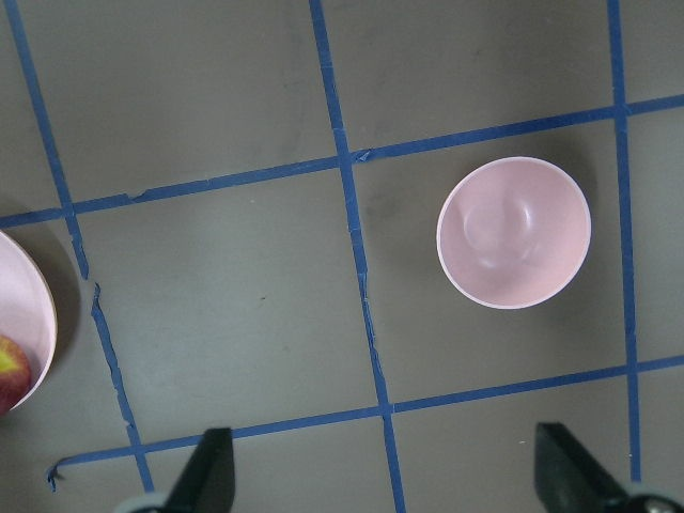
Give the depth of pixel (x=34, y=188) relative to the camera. Roughly 0.424 metres.
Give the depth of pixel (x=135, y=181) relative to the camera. Roughly 0.424 metres.
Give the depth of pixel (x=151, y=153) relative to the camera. Roughly 0.419 metres.
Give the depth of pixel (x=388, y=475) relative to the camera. Roughly 0.492 metres.
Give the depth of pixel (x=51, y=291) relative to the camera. Roughly 0.444 metres.
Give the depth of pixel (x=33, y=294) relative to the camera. Roughly 0.439 metres.
